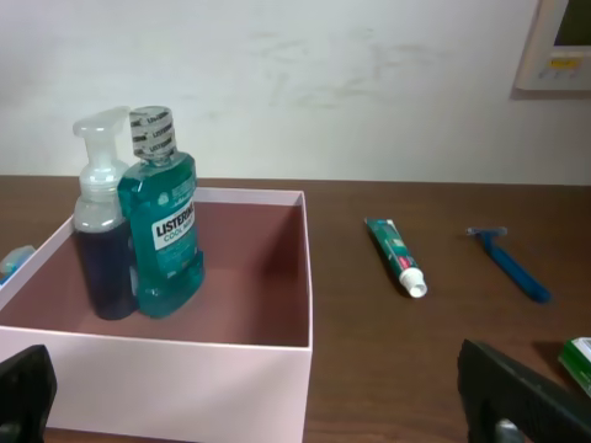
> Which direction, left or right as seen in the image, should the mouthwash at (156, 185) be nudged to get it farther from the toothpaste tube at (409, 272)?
left
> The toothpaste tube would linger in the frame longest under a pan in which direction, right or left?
right
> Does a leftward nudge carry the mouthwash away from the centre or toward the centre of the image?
away from the centre
